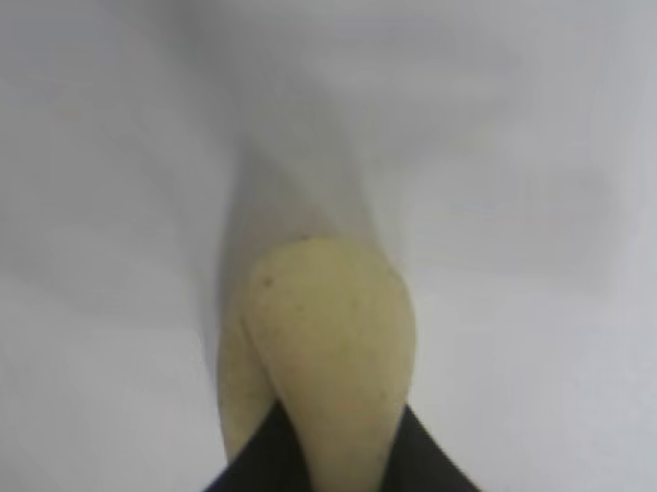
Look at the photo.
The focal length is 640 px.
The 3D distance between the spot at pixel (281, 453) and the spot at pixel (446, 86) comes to 7.3 cm.
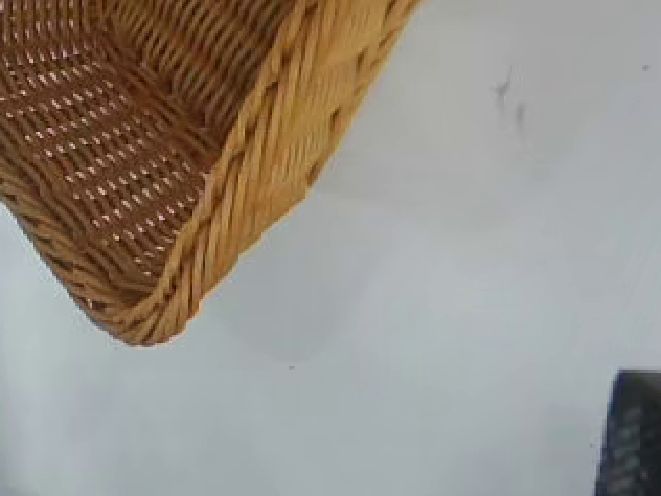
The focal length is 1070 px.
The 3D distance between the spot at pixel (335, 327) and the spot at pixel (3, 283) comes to 21.8 cm.
